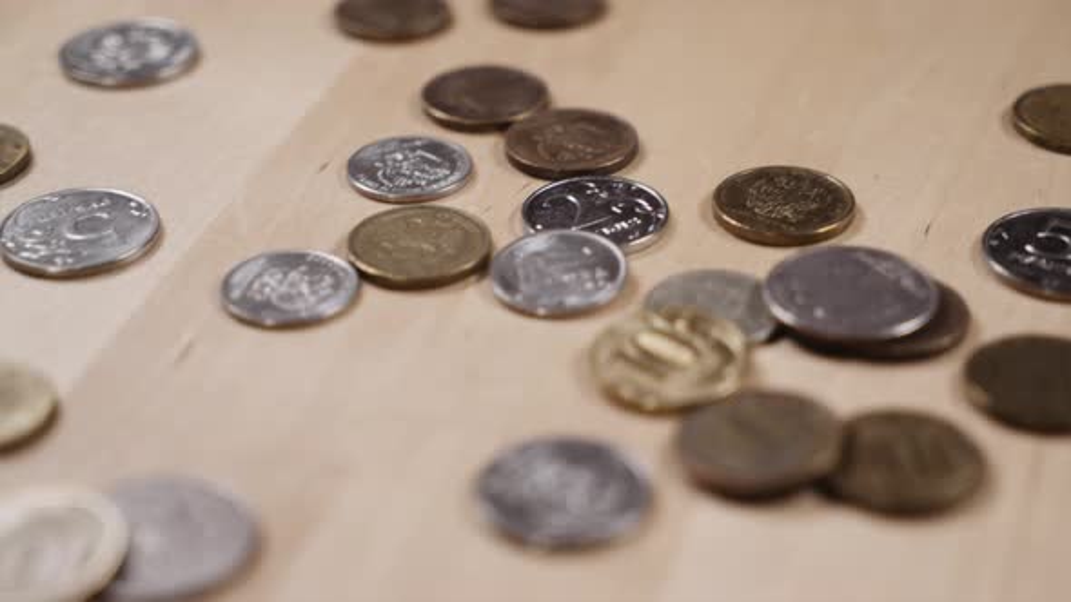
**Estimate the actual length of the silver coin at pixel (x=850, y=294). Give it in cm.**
About 2.5 cm.

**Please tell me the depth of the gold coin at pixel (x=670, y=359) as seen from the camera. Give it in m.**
About 0.289 m.

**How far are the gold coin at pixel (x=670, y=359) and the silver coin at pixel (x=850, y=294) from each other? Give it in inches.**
About 1.2 in.

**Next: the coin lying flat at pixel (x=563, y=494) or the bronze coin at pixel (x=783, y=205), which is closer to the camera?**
The coin lying flat.

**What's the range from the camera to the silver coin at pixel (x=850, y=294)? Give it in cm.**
About 29.9 cm.

